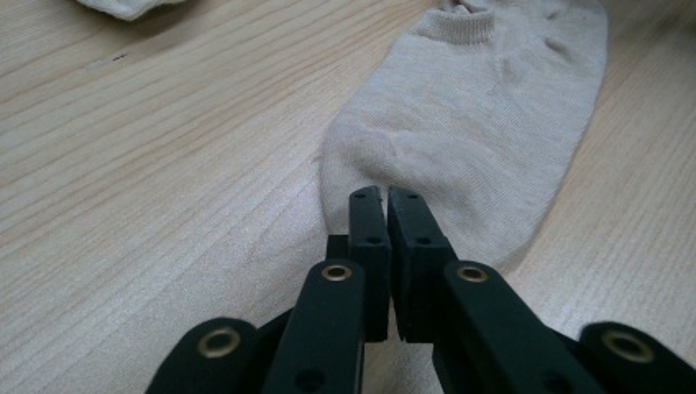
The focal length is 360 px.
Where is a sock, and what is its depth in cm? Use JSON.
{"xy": [460, 127], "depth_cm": 13.0}
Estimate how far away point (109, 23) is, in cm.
15.5
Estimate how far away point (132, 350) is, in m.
0.09
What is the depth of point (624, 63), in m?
0.16
